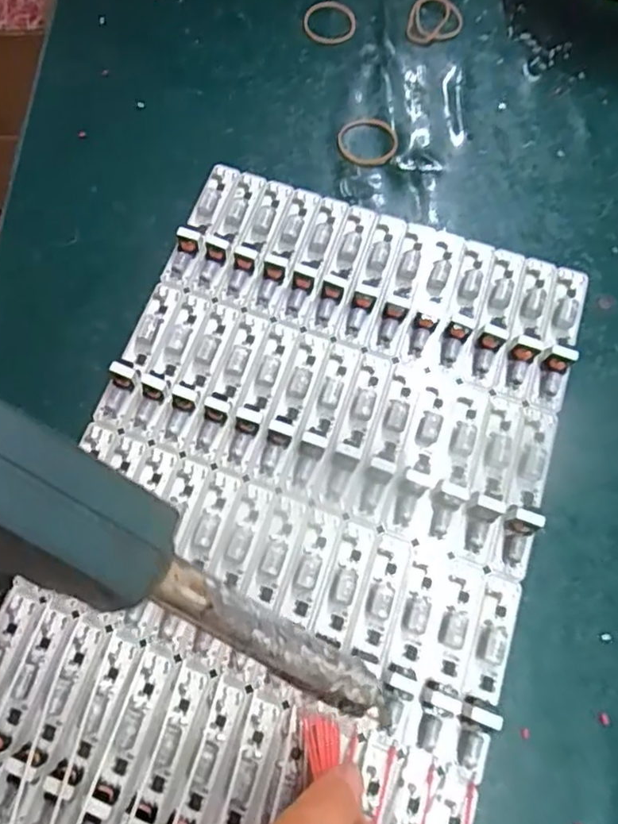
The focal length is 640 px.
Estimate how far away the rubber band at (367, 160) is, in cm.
33.7
